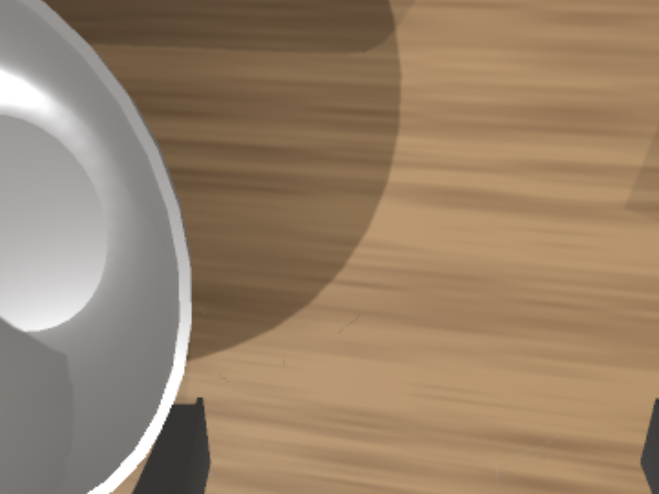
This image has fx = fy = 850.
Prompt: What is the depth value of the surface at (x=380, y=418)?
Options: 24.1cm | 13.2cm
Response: 24.1cm

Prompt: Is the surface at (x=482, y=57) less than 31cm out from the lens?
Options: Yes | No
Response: Yes

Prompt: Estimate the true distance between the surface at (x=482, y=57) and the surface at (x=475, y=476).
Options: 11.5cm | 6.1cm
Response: 11.5cm

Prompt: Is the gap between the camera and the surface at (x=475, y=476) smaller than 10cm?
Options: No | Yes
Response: No

